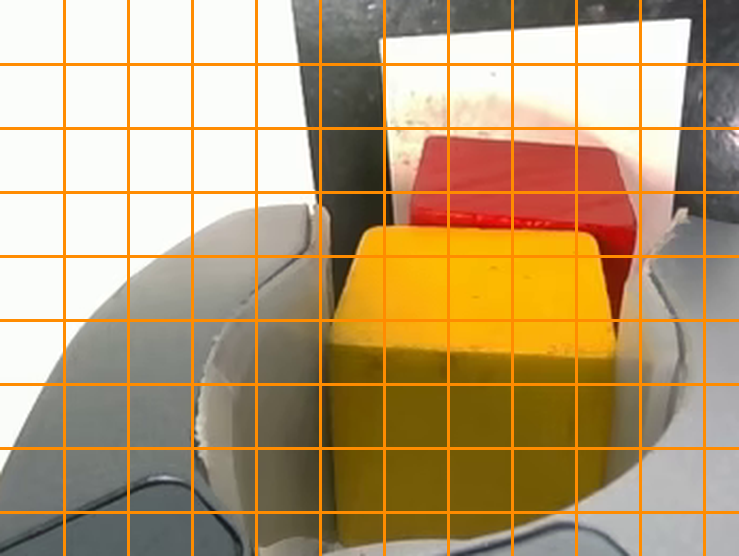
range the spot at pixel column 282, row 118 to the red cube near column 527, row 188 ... 6 cm
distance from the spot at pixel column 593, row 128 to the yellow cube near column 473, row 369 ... 8 cm
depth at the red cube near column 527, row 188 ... 16 cm
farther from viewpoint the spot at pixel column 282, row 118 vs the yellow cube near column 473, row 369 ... The spot at pixel column 282, row 118
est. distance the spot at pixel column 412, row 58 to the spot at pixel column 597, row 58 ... 4 cm
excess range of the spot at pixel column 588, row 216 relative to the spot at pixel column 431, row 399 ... 3 cm
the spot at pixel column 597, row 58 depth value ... 17 cm
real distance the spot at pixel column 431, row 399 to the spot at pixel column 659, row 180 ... 9 cm
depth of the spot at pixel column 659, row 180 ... 18 cm
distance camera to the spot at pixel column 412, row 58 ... 18 cm
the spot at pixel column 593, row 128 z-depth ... 18 cm
